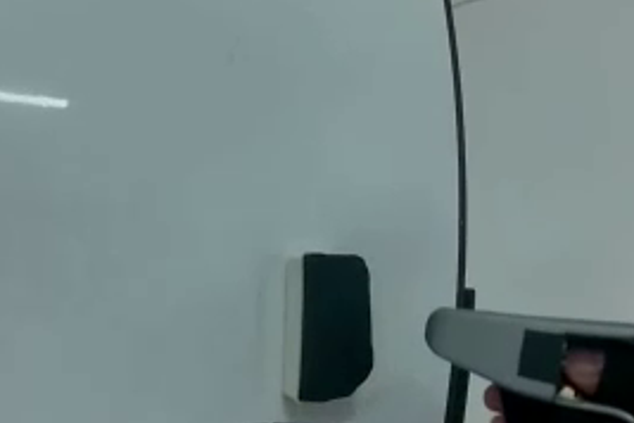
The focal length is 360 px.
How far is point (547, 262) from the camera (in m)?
0.86
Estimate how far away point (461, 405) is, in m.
0.45
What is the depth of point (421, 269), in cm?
39.3
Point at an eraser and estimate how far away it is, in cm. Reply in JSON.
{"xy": [333, 326], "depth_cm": 25.3}
